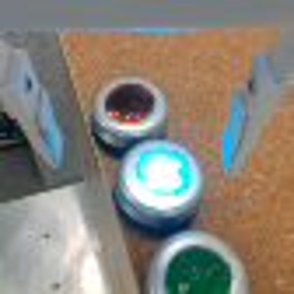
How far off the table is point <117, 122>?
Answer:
3.8 centimetres
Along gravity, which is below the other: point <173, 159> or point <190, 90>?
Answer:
point <190, 90>
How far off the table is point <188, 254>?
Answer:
4.1 centimetres
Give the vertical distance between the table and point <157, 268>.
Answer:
3.5 centimetres
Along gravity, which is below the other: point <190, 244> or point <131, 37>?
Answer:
point <131, 37>
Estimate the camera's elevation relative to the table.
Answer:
27.9 centimetres
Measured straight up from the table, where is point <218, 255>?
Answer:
4.0 centimetres
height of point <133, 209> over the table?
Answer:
3.1 centimetres
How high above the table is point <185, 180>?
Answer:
4.2 centimetres
